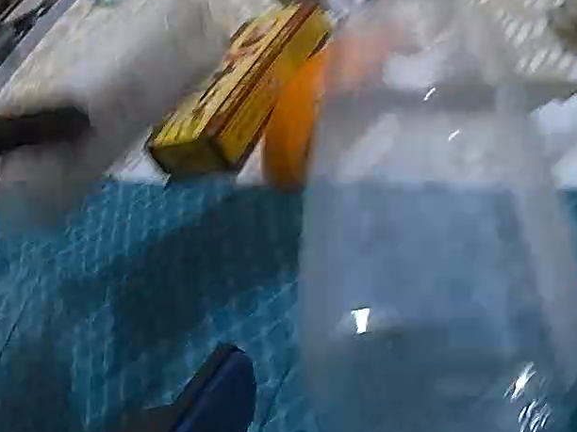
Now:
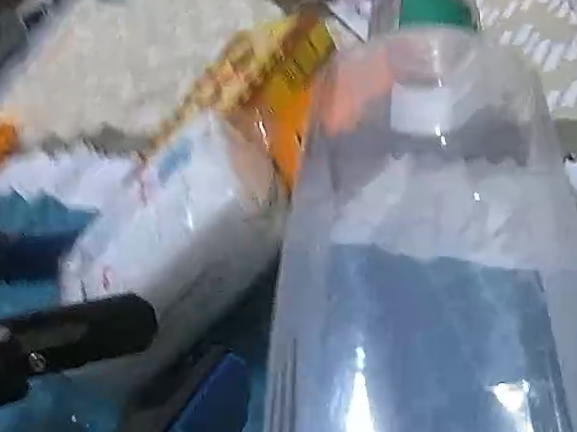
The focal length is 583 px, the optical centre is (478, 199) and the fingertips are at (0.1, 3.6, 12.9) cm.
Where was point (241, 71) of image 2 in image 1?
[248, 51]
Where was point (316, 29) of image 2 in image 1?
[316, 16]
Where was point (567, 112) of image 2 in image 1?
[533, 75]
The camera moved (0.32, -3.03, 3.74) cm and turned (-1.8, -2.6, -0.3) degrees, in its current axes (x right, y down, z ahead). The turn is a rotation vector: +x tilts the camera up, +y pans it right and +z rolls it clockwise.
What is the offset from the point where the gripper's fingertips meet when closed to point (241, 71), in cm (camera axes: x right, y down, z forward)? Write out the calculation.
Same point in image 1: (248, 51)
Lens distortion: too large to triangulate
Depth ≈ 26.5 cm
Right of the camera ≈ -11.7 cm
Down from the camera ≈ -6.3 cm
Offset = (right, down, depth) − fingertips = (-11.7, -6.3, 26.5) − (0.1, 3.6, 12.9) = (-11.8, -9.9, 13.6) cm
If I closed now, would that point be between the fingertips? no
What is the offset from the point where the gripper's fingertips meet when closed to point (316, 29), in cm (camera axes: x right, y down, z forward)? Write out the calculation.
Same point in image 1: (316, 16)
Lens distortion: too large to triangulate
Depth ≈ 28.5 cm
Right of the camera ≈ -8.4 cm
Down from the camera ≈ -8.8 cm
Offset = (right, down, depth) − fingertips = (-8.4, -8.8, 28.5) − (0.1, 3.6, 12.9) = (-8.5, -12.4, 15.6) cm
If I closed now, would that point be between the fingertips? no
